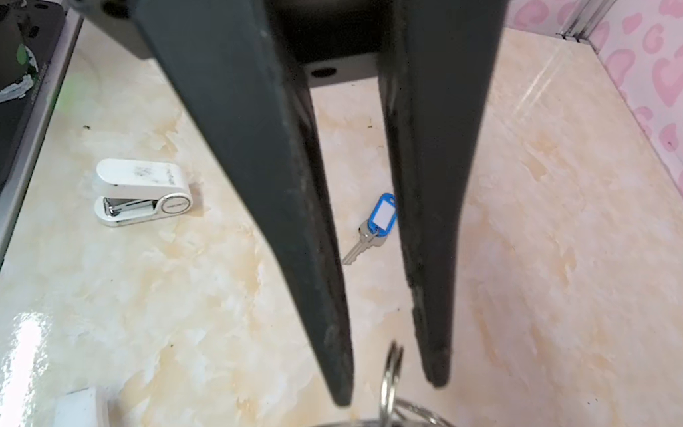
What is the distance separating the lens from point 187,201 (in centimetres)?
36.3

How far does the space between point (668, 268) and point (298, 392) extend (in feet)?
1.392

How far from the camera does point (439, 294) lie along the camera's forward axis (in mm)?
87

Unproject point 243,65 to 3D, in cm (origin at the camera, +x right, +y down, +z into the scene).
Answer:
(-1.5, -2.2, 7.1)

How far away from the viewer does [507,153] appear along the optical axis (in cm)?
50.7

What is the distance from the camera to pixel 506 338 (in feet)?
1.241

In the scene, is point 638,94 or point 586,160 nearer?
point 586,160

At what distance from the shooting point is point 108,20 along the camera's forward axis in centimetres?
8.0

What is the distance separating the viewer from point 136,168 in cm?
33.4

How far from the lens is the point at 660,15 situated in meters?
0.618

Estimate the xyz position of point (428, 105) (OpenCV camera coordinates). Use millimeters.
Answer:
(15, -17, 74)

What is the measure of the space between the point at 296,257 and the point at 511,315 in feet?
1.169

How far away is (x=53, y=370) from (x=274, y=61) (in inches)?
11.81

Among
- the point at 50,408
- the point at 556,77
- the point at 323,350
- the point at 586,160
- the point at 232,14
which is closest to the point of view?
the point at 232,14

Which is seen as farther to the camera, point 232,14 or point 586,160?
point 586,160

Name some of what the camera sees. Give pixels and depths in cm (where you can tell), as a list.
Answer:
- beige marbled tabletop (572, 281): 42.8 cm
- blue plastic tag (379, 217)
- single thin wire ring (390, 377)

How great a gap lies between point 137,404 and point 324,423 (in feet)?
0.389

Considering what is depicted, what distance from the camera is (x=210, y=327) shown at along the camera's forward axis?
1.077 feet
